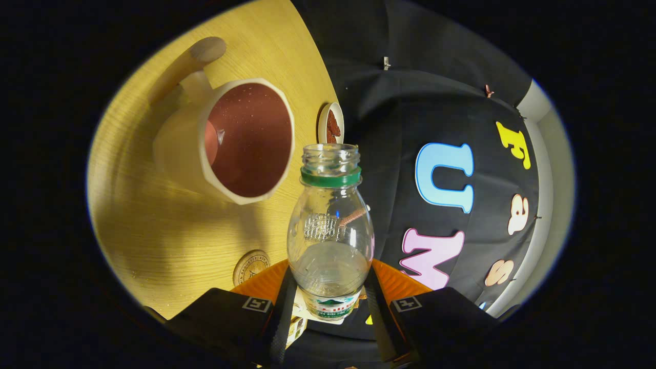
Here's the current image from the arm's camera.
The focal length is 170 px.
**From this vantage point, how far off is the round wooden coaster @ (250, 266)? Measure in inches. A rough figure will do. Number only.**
8

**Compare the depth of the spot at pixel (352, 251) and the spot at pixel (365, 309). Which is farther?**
spot at pixel (365, 309)

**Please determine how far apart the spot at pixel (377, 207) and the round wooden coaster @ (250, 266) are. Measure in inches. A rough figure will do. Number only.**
20

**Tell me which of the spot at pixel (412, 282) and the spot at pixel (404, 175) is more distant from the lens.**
spot at pixel (404, 175)

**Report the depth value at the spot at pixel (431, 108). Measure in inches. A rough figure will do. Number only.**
25

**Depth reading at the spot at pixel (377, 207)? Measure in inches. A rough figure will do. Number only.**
24

